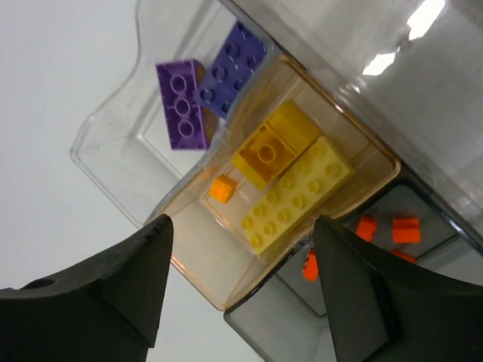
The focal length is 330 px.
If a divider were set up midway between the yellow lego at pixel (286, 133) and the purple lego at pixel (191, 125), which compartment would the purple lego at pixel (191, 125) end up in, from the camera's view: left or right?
Left
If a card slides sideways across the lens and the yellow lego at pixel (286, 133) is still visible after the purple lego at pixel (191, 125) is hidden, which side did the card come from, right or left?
Left
